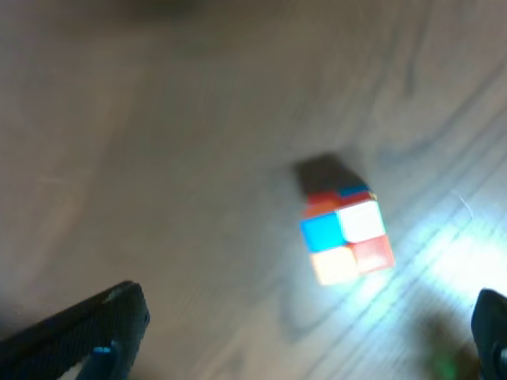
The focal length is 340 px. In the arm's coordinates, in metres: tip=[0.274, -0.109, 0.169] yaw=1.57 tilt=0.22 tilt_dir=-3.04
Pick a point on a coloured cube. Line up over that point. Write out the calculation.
Coloured cube: at (341, 225)
Where the gripper would land: (310, 185)
Gap right in the picture: about 0.021 m
Gap up in the picture: about -0.016 m
Picture right, in the arm's axes = (cos(yaw), sin(yaw)) = (cos(1.57), sin(1.57)) = (0.001, 1.000)
Picture up, in the arm's axes = (-sin(yaw), cos(yaw)) = (-1.000, 0.001)
Move = gap right * picture right + gap up * picture up = 0.021 * (0.001, 1.000) + (-0.016) * (-1.000, 0.001) = (0.016, 0.021) m
Target = tip + move = (0.274, -0.109) + (0.016, 0.021) = (0.290, -0.088) m
Length of the move = sqrt(0.016^2 + 0.021^2) = 0.026 m
Lined up before the move (within 0.02 m)? 0.026 >= 0.02, so no
